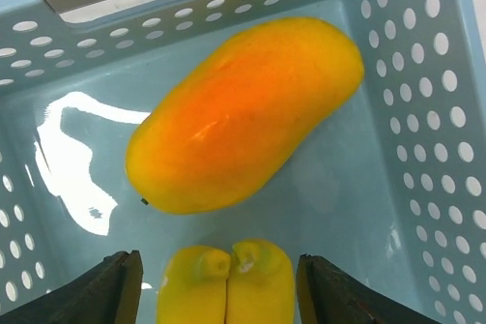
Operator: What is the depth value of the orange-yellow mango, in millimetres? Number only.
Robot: 175
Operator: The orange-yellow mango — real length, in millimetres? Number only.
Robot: 110
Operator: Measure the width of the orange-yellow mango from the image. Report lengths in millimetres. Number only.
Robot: 56
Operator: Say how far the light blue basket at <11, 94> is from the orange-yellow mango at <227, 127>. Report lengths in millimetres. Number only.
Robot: 117
